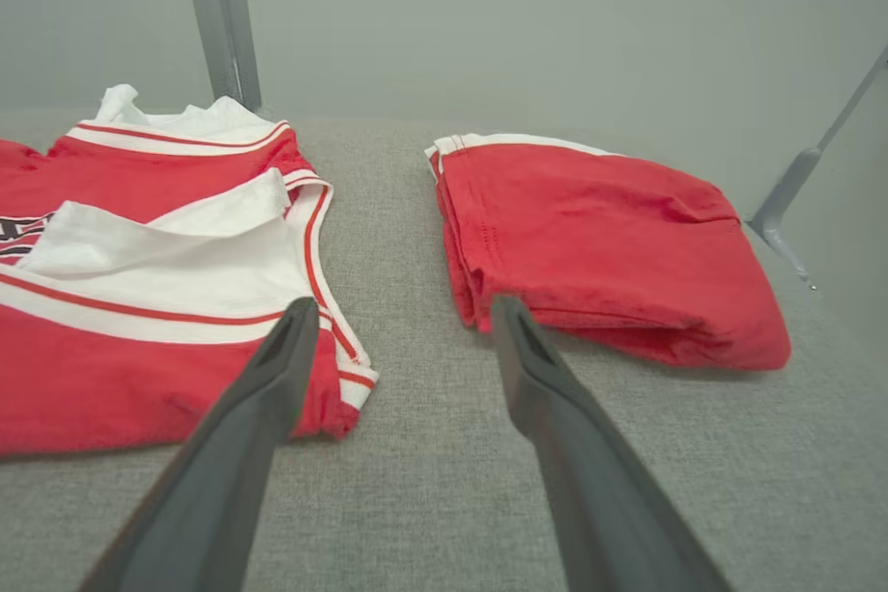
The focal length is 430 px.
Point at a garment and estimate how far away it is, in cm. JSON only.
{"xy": [589, 232], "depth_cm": 22.4}
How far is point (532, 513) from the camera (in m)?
0.16
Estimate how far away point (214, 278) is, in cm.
19.9
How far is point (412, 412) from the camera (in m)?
0.18
